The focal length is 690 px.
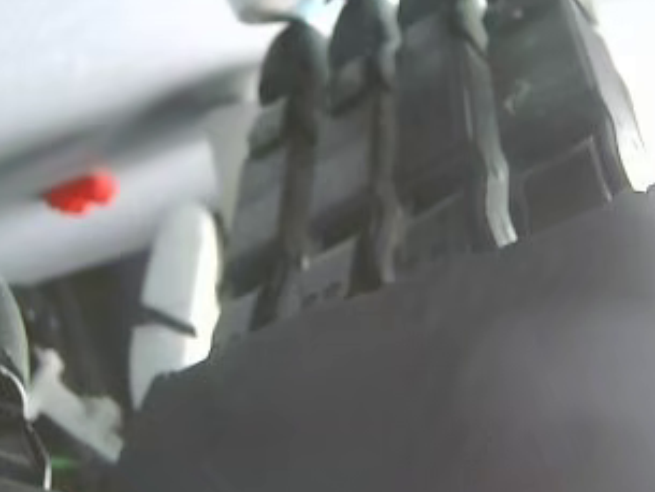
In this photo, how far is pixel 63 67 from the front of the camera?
212 mm

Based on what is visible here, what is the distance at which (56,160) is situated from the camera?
0.321 m

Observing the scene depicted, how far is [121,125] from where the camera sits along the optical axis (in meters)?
0.306

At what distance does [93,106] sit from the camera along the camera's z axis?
26.2 centimetres

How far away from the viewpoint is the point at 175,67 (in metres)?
0.256

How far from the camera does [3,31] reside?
17.2 centimetres
